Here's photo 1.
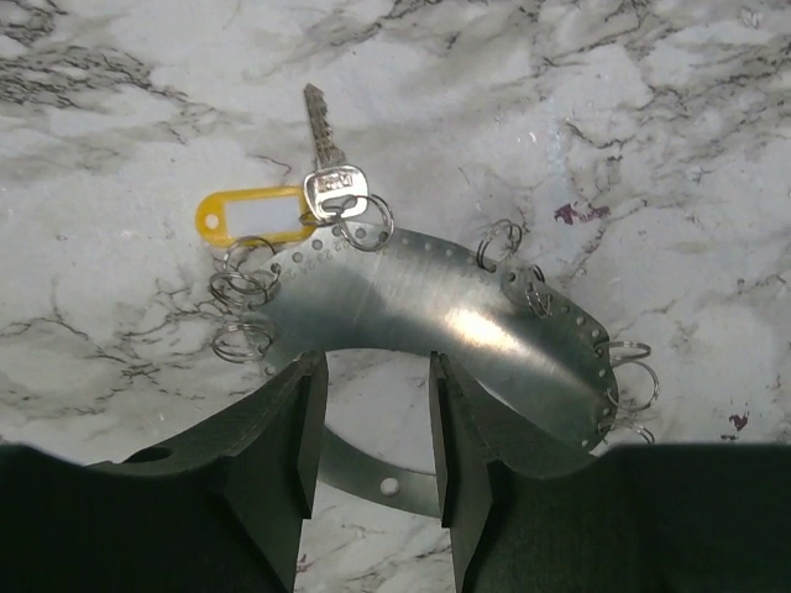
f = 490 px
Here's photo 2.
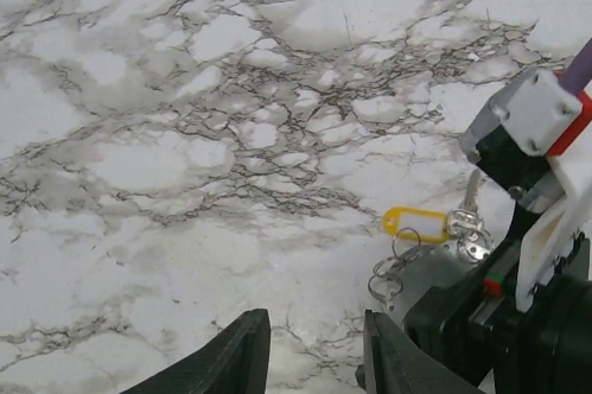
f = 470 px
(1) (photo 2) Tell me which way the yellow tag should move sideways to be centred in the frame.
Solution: Left
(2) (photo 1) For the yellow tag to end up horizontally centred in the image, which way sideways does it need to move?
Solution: Right
